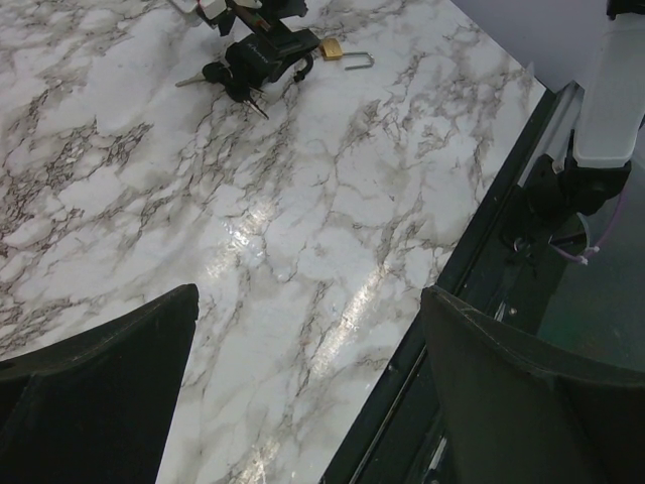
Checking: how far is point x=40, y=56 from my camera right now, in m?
0.421 m
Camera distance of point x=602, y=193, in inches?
18.7 in
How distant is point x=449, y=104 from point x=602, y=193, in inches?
9.9 in
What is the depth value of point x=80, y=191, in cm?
39.3 cm
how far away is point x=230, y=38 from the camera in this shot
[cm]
51.0 cm
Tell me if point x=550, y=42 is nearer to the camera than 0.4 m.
no
